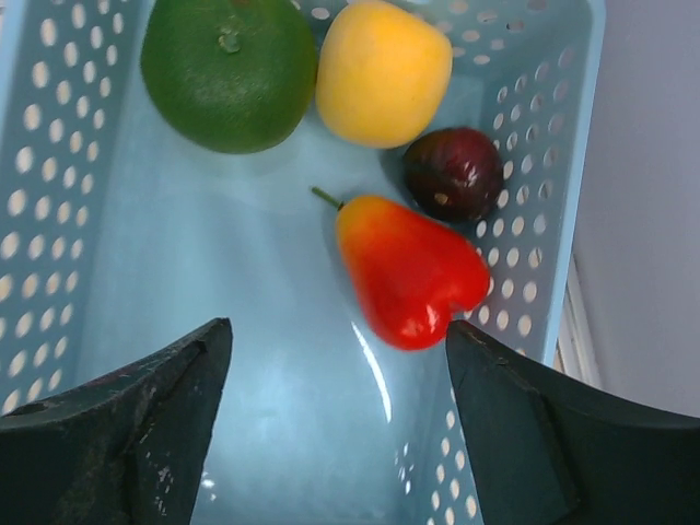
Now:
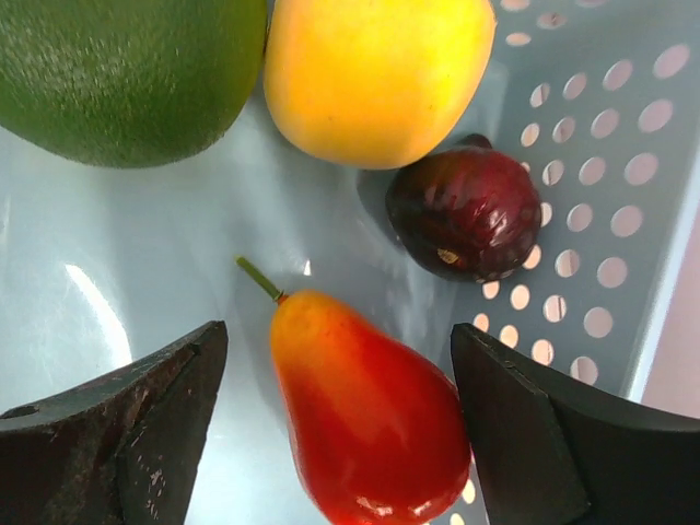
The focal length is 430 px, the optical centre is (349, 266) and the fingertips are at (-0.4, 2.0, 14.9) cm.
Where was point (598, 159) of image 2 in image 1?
[535, 124]
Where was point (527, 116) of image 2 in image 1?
[496, 109]
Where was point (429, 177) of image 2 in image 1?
[423, 148]
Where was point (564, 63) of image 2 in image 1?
[513, 71]
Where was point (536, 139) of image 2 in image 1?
[502, 123]
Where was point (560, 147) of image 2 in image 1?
[515, 123]
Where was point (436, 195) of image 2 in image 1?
[428, 157]
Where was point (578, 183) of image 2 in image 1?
[525, 143]
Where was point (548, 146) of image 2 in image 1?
[508, 125]
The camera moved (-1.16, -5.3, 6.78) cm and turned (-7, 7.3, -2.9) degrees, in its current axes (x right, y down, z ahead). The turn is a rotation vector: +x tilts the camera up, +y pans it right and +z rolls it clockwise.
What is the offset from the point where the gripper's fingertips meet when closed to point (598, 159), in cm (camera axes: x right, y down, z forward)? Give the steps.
In image 1: (535, 124)
Lens distortion: small
Corrected for the turn = (535, 124) rotated by (7, -7.3, 2.9) degrees = (488, 80)
Shift in x = 488 - 598 = -110 px
Pixels from centre = 488 - 349 = 139 px
Depth = (focal length * move right - pixels from centre * move ahead) / shift = (430 * (-1.16) - 139 * 6.78) / (-110) = (-498.8 - 942.42) / (-110) = -1441.22 / (-110) = 13.1 cm
Right of the camera = (x - centre x) * depth / focal length = (598 - 349) * 13.1 / 430 = 7.6 cm
Down from the camera = (y - centre y) * depth / focal length = (159 - 266) * 13.1 / 430 = -3.3 cm
Offset = (right, down, depth) - fingertips = (7.6, -3.3, 13.1) - (-0.4, 2.0, 14.9) = (8.0, -5.3, -1.8) cm
Between the fingers? no
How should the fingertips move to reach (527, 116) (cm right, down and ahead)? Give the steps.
In image 1: (496, 109)
Lens distortion: small
Corrected for the turn = (496, 109) rotated by (7, -7.3, 2.9) degrees = (452, 60)
Shift in x = 452 - 527 = -75 px
Pixels from centre = 452 - 349 = 103 px
Depth = (focal length * move right - pixels from centre * move ahead) / shift = (430 * (-1.16) - 103 * 6.78) / (-75) = (-498.8 - 698.34) / (-75) = -1197.14 / (-75) = 16.0 cm
Right of the camera = (x - centre x) * depth / focal length = (527 - 349) * 16.0 / 430 = 6.6 cm
Down from the camera = (y - centre y) * depth / focal length = (116 - 266) * 16.0 / 430 = -5.6 cm
Offset = (right, down, depth) - fingertips = (6.6, -5.6, 16.0) - (-0.4, 2.0, 14.9) = (7.0, -7.6, 1.1) cm
Between the fingers? no
